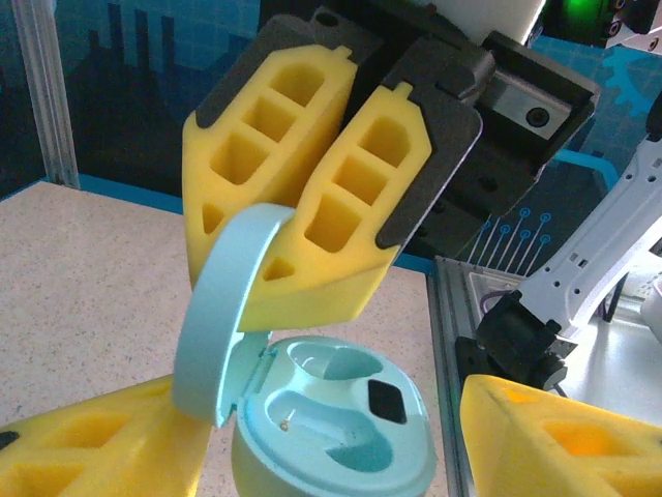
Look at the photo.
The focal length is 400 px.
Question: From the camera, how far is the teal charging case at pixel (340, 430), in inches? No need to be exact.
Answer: 3

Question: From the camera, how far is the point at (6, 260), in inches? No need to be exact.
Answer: 21

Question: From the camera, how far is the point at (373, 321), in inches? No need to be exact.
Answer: 23

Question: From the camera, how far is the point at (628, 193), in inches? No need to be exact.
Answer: 14

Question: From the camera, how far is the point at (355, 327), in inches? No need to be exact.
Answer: 22

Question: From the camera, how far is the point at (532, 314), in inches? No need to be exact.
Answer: 16

